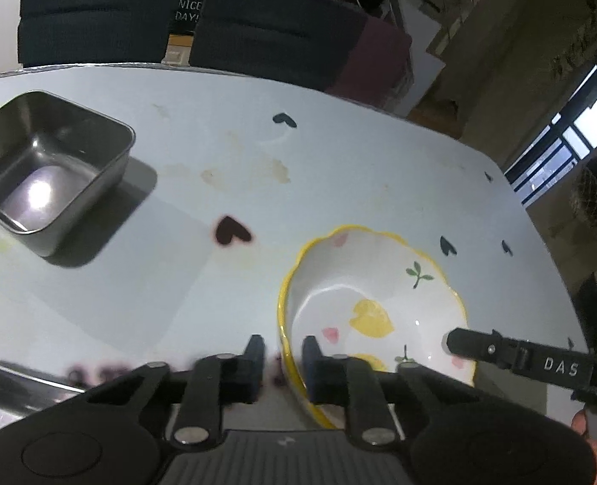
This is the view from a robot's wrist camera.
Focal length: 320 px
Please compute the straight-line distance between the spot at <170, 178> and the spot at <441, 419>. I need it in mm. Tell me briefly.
About 225mm.
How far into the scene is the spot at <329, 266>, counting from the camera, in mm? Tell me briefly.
Estimated at 204mm.
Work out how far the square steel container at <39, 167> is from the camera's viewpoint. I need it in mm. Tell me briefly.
178mm.
